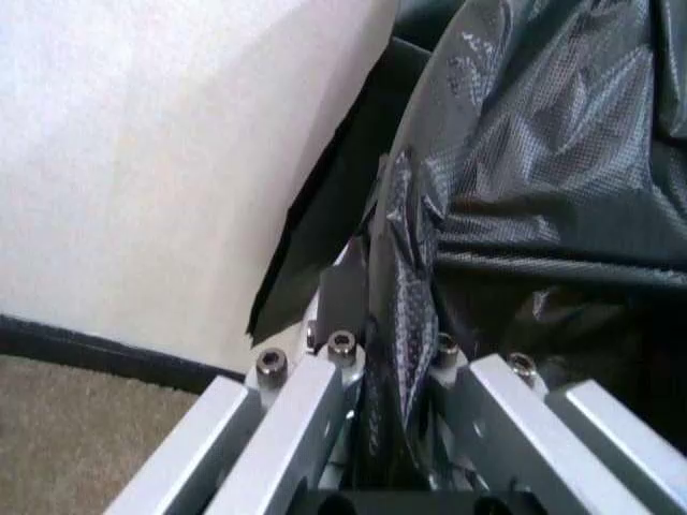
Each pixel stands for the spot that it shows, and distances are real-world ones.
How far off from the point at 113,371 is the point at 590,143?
0.506m

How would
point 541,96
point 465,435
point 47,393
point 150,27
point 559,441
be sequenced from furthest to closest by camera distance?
1. point 47,393
2. point 150,27
3. point 541,96
4. point 465,435
5. point 559,441

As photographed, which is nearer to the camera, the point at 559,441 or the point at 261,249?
the point at 559,441

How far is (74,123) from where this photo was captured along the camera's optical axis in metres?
0.262

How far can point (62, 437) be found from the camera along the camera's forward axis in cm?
38.2

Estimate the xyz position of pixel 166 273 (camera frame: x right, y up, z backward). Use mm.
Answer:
(-181, -10, -357)

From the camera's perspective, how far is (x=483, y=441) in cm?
7.9

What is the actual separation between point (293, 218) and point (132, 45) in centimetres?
14.2

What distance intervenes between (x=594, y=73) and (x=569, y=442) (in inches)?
4.56

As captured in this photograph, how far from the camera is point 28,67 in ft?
0.778

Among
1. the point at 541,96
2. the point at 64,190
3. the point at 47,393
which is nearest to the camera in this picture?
the point at 541,96

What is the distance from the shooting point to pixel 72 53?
235mm

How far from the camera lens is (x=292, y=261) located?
0.940 ft

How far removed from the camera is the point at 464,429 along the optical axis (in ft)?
0.282

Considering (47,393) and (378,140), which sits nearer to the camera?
(378,140)

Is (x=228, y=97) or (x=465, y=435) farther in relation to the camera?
(x=228, y=97)

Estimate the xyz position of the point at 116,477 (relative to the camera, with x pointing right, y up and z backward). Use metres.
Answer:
(-0.257, -0.185, -0.391)

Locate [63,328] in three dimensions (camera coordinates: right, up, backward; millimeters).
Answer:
(-311, -58, -384)

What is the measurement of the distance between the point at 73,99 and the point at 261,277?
19.8cm

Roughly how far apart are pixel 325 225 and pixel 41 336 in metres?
0.353

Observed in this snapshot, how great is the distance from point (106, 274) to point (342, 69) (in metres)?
0.279

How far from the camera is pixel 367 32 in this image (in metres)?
0.254

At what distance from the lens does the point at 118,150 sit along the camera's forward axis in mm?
278
